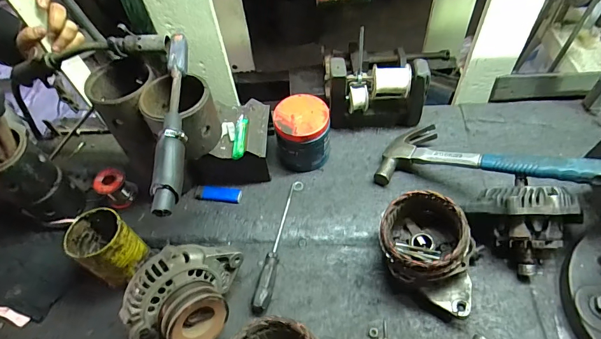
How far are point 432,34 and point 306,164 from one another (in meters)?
0.732

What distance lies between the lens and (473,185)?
2.076ft

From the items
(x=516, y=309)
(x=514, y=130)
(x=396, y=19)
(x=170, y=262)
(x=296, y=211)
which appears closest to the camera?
(x=170, y=262)

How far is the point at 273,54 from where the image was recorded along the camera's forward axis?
2.422 meters

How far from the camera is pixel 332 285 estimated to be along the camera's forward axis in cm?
55.3

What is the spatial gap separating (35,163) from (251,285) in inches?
14.38

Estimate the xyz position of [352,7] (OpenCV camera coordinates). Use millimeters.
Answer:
(324, -1011, 2325)

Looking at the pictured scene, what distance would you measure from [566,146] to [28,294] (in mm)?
947

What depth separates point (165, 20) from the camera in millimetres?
744

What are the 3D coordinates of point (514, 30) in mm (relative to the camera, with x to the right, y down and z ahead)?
(451, -294, 787)

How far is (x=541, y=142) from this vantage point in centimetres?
69.0

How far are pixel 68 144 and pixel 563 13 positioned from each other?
3.996ft

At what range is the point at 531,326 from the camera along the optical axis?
1.638 ft

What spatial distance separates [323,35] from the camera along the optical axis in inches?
94.63

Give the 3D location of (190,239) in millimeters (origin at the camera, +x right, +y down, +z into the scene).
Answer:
(-183, 117, 617)

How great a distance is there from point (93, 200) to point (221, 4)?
627mm

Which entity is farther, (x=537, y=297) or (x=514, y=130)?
(x=514, y=130)

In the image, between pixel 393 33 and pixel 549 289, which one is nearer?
pixel 549 289

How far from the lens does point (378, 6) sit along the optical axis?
2.436 meters

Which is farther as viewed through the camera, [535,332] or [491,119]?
[491,119]

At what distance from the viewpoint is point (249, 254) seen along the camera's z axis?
1.948 ft

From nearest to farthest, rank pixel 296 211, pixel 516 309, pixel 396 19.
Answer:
pixel 516 309, pixel 296 211, pixel 396 19

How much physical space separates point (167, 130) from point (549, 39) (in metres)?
1.073
